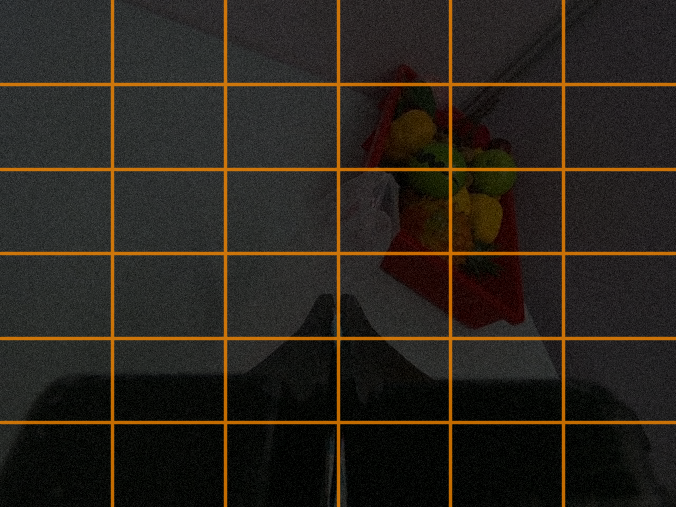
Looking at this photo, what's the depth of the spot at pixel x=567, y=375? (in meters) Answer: 0.718
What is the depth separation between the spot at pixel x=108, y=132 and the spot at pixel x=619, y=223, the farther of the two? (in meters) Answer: 0.251
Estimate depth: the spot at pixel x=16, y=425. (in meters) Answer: 0.263
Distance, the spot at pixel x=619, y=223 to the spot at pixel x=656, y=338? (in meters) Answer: 0.186
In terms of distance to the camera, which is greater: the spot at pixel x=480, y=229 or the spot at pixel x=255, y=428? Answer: spot at pixel x=480, y=229
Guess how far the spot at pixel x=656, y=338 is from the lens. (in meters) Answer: 0.619
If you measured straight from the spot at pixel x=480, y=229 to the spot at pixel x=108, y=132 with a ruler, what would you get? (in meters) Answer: 0.537
